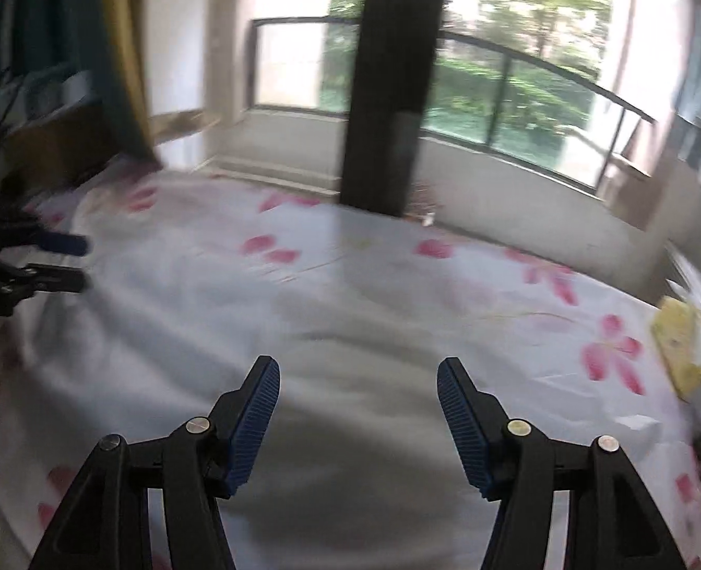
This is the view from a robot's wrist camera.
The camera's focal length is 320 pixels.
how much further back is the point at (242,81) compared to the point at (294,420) 144.2 centimeters
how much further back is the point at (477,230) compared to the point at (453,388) 160.4 centimeters
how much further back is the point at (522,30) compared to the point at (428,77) 74.2 centimeters
